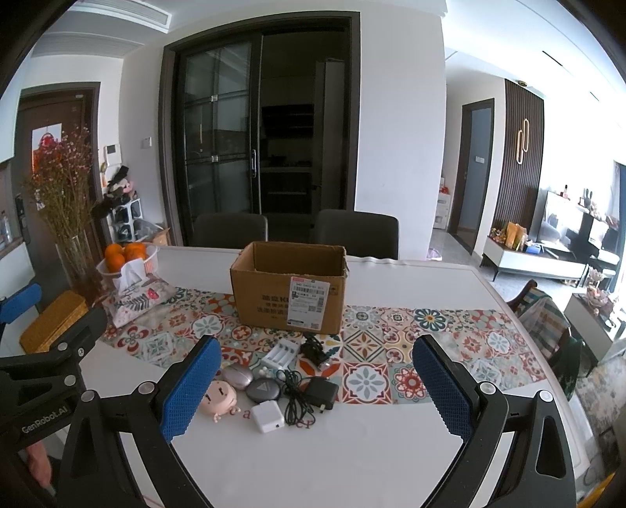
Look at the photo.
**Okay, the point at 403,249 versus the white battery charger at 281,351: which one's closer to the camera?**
The white battery charger at 281,351.

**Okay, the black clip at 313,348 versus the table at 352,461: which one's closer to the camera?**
The table.

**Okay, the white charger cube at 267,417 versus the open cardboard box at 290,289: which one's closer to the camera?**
The white charger cube.

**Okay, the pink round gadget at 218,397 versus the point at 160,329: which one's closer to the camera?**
The pink round gadget at 218,397.

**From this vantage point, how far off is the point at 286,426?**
It's about 33.1 cm away.

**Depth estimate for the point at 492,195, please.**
Its depth is about 219.0 cm.

